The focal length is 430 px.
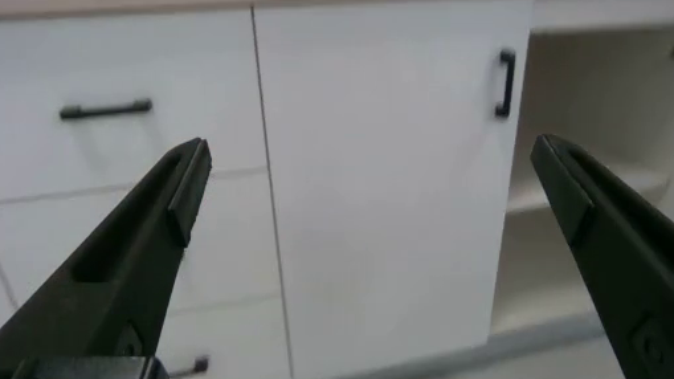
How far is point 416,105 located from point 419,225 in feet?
0.66

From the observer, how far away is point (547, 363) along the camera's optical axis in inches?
37.50

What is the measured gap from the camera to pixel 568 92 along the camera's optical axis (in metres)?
1.05

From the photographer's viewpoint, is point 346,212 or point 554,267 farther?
point 554,267

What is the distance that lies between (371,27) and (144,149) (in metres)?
0.34

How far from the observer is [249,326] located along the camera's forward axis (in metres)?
0.73

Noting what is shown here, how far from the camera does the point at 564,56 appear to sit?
3.424 feet

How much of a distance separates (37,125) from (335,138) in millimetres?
378

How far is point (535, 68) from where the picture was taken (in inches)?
44.81

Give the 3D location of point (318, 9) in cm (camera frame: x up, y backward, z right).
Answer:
(22.7, -54.7, -2.4)

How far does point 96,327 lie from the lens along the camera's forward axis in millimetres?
72

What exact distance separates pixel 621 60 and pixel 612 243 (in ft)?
3.31

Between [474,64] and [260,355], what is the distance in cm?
58.7

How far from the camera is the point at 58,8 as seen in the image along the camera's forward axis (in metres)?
0.49

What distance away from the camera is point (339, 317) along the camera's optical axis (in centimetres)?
76.1

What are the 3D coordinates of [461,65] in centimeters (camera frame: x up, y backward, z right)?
(17.8, -62.1, 17.8)

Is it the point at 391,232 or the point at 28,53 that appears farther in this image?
the point at 391,232

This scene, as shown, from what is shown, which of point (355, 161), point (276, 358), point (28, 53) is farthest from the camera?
point (276, 358)

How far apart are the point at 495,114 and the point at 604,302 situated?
608mm

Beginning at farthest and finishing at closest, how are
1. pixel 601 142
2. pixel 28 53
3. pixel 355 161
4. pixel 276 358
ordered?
pixel 601 142 → pixel 276 358 → pixel 355 161 → pixel 28 53

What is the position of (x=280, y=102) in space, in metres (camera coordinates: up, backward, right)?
(0.117, -0.588, -0.077)

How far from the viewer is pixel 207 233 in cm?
64.6
